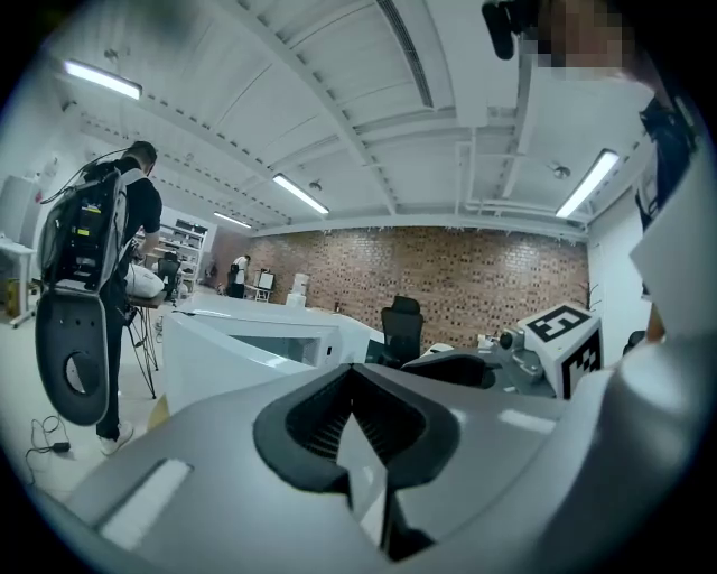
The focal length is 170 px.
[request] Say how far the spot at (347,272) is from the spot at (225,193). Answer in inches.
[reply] About 134.7 inches
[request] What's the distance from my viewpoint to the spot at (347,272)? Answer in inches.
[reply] About 134.0 inches
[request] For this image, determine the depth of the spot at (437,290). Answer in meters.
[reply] About 2.549 meters
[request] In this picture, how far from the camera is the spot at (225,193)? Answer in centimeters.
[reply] About 306.4 centimeters
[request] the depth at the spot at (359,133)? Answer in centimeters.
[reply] About 164.0 centimeters
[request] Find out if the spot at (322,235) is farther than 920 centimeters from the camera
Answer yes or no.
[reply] No
